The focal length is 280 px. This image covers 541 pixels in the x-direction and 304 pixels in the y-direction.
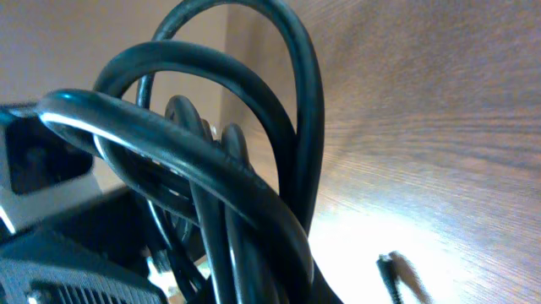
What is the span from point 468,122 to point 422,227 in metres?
0.091

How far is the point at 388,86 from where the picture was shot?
0.265 m

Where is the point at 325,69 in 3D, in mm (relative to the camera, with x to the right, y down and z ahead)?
(76, -107, 362)

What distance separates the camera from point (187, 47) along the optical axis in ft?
0.267

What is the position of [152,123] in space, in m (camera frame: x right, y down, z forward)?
(-0.027, -0.006, 0.063)

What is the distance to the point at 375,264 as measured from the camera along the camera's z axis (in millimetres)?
269

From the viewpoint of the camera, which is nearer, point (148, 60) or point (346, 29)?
point (148, 60)

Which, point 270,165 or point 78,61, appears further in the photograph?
point 78,61

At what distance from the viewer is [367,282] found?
27.9cm

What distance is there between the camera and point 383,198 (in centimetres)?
26.5

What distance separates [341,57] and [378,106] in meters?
0.093

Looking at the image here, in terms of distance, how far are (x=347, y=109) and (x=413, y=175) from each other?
11.3 cm

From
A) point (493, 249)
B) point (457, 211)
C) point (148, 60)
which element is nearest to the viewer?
point (148, 60)

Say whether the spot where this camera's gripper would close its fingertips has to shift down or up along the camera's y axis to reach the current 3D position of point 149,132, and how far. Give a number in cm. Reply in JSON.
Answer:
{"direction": "up", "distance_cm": 3.9}

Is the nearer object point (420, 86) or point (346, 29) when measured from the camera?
point (420, 86)

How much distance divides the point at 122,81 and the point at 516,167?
221 millimetres

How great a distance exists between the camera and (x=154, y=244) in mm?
180

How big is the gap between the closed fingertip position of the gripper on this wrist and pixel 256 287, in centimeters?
3.6

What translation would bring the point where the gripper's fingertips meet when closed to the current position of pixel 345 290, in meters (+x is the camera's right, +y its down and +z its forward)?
(0.087, 0.124, 0.214)

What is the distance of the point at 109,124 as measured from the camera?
0.208 ft

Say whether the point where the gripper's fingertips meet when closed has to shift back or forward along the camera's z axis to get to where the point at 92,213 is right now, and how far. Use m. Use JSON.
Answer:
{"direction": "forward", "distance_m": 0.067}

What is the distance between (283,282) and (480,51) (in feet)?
0.719

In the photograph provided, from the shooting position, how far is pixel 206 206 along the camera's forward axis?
0.233 ft

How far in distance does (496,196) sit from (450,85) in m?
0.086

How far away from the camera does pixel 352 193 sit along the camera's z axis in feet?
1.001

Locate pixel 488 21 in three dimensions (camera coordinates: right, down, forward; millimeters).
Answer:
(152, -90, 188)

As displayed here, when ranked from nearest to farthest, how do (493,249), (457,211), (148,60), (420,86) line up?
(148,60) → (493,249) → (457,211) → (420,86)
